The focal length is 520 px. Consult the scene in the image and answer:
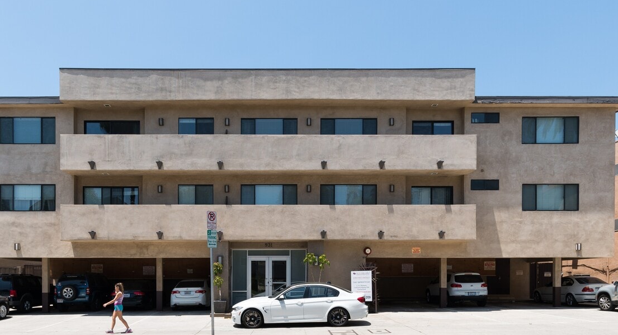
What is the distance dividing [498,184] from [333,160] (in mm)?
7173

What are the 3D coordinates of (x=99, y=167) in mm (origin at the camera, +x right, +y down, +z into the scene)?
(-8436, 10, 20533)

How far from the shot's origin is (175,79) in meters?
21.1

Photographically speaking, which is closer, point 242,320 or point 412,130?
point 242,320

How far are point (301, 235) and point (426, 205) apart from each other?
5.16 metres

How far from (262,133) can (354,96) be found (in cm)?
420

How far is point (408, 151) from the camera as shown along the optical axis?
69.3 feet

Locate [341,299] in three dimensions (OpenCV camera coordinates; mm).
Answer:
(1019, 4173, 16275)

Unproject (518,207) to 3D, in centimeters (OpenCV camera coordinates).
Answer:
(878, 169, 2204)

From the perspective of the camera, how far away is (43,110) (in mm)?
21773

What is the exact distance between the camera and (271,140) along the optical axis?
2090 cm

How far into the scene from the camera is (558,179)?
22.2 m

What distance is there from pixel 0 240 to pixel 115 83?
8127mm

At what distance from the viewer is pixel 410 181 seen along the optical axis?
74.7ft

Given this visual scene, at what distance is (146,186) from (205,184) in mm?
2517

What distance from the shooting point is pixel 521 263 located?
29.7m

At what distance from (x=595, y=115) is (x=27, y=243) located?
24567mm

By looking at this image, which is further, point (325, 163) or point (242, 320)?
point (325, 163)

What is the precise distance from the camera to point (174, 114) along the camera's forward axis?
2200 cm

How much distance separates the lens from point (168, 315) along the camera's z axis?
67.6 ft
